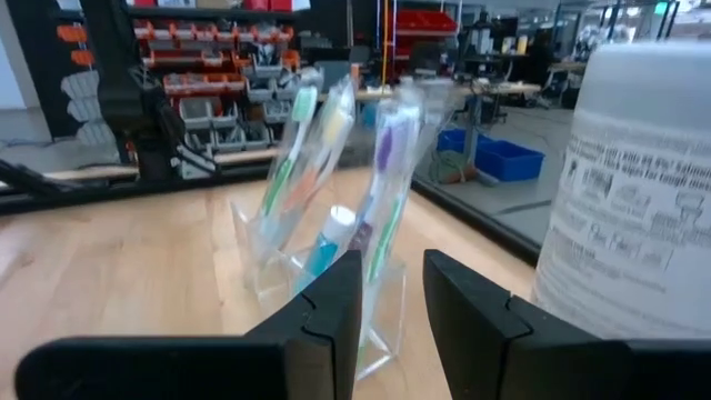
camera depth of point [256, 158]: 653 millimetres
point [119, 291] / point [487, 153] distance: 3010 millimetres
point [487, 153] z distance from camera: 3001 millimetres
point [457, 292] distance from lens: 77 millimetres
